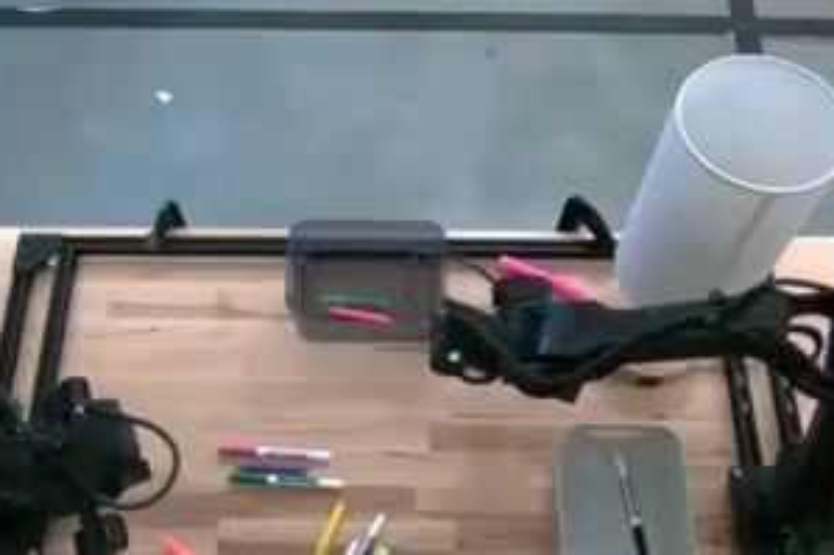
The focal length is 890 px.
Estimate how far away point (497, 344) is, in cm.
87.1
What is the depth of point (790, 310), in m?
0.707
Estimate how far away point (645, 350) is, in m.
0.777
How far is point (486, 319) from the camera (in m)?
0.864
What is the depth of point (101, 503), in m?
0.835
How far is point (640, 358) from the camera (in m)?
0.793
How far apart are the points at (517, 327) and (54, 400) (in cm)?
45.5
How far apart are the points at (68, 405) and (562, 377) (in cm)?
46.7
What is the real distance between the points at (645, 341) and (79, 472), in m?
0.487
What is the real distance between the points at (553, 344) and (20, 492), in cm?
47.5
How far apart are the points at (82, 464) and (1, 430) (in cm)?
7.0
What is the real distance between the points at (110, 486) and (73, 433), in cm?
6.7
